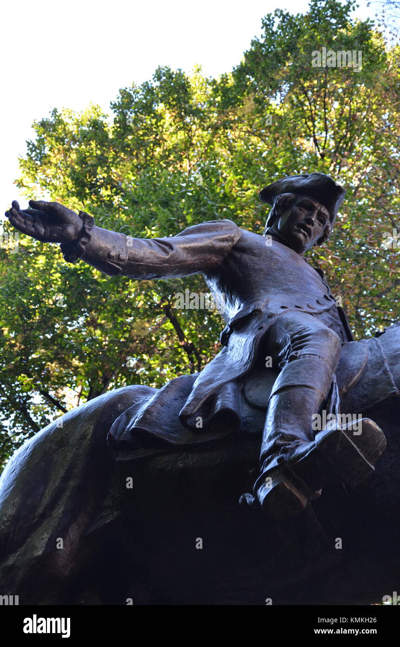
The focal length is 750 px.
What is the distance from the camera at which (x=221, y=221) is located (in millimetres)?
3590

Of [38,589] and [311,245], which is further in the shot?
[311,245]

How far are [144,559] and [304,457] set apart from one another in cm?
113

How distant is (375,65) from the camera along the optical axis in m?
14.2

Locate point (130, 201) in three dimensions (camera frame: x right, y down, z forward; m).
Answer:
(-1.30, -2.27, 13.91)

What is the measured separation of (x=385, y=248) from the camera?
40.2 feet

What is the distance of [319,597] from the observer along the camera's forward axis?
303cm

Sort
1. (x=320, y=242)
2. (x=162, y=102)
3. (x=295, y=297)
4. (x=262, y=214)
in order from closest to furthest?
(x=295, y=297), (x=320, y=242), (x=262, y=214), (x=162, y=102)

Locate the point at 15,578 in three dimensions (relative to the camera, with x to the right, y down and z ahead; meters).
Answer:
(-0.72, 0.99, 2.90)

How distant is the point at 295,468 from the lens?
227 centimetres

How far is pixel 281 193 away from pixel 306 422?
5.53ft

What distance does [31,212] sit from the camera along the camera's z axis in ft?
9.37

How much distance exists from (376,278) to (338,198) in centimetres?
864

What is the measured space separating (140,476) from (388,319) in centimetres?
932

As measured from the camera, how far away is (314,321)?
312 centimetres

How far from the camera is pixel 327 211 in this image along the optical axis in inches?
151

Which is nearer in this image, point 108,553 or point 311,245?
point 108,553

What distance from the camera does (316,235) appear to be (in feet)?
12.7

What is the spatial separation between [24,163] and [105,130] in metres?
2.17

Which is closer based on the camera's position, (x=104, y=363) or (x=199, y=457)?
(x=199, y=457)

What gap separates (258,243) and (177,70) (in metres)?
15.0

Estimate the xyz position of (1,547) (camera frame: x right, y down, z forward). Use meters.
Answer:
(-0.79, 0.89, 2.97)

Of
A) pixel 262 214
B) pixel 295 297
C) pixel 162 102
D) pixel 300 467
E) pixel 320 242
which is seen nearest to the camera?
pixel 300 467
